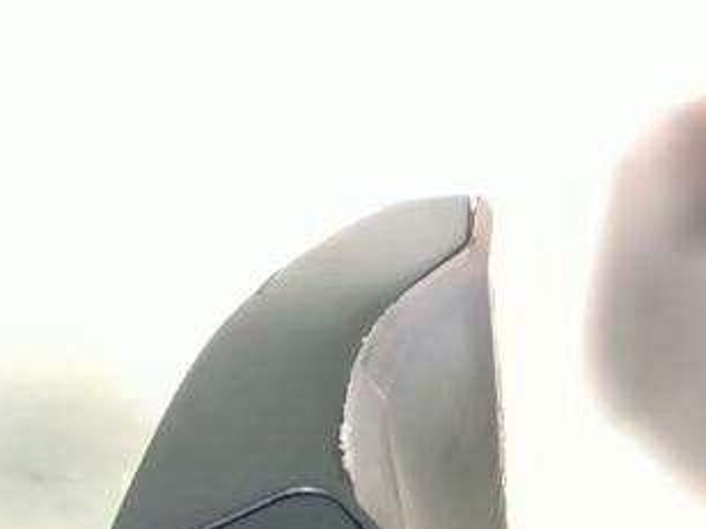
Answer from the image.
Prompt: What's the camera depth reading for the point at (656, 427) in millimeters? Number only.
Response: 271

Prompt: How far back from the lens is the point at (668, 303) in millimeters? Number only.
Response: 253

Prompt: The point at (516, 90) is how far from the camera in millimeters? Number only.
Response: 236

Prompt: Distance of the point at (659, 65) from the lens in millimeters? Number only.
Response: 224

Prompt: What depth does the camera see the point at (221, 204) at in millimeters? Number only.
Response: 270

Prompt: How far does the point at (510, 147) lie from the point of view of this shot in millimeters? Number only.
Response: 243

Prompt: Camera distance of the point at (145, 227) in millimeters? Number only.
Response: 279

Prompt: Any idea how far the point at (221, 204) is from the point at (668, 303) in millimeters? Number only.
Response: 134

